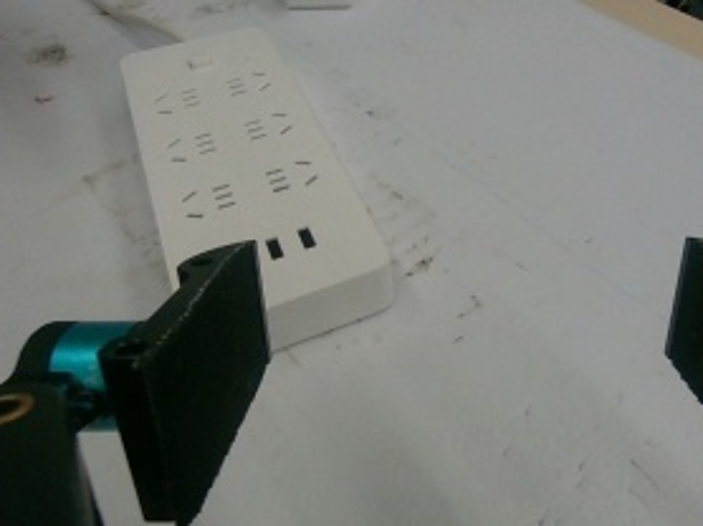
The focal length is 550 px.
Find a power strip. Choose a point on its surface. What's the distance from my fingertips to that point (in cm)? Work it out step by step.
Where the fingertips would meet: pixel (467, 335), depth ≈ 11.2 cm
Power strip: pixel (249, 178), depth ≈ 25.5 cm
Forward = object depth - fingertip depth = 25.5 - 11.2 = 14.3 cm
Right of the fingertips ≈ -9.0 cm
Down from the fingertips ≈ -6.4 cm
Total distance = sqrt(forward^2 + right^2 + down^2) = sqrt(14.3^2 + (-9.0)^2 + (-6.4)^2) = 18.1 cm
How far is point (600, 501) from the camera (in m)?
0.196
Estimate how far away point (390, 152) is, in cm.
31.2
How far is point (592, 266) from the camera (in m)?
0.261
